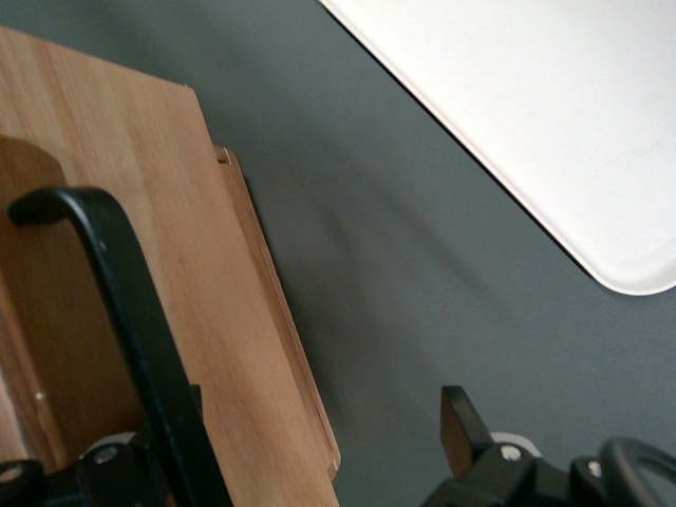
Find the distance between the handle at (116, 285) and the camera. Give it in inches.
Approximately 4.1 inches
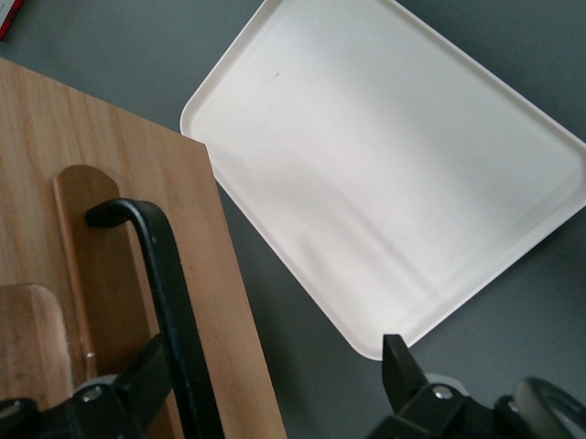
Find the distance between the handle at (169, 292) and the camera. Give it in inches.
Approximately 4.6 inches
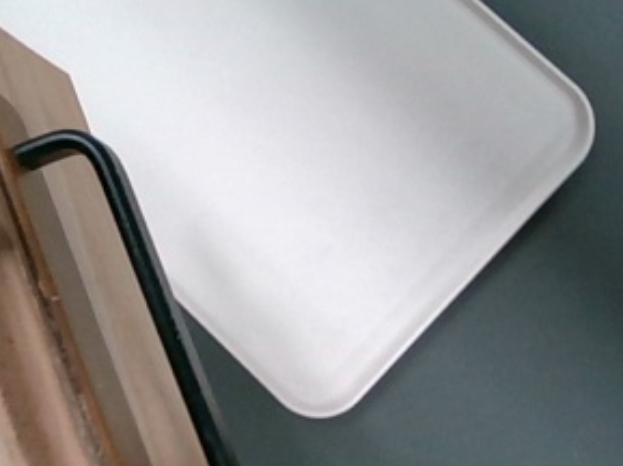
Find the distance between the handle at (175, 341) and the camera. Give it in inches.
Approximately 10.5 inches
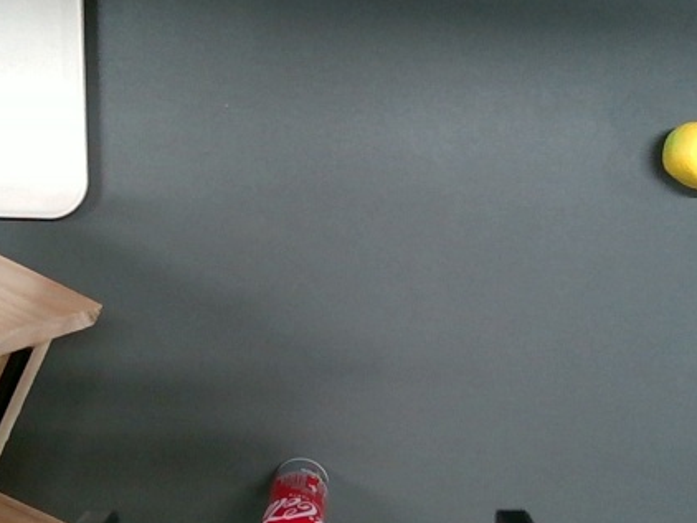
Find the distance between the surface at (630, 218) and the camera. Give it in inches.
Approximately 22.6 inches
